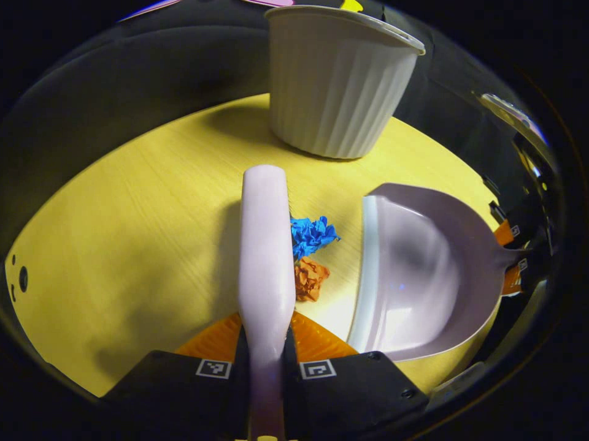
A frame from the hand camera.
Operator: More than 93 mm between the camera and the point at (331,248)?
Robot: Yes
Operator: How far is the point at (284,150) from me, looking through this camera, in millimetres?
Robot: 248
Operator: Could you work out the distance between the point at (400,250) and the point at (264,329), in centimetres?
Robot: 16.4
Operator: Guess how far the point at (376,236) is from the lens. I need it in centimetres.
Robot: 19.0
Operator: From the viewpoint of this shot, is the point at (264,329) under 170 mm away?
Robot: Yes
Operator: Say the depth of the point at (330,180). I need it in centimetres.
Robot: 22.6
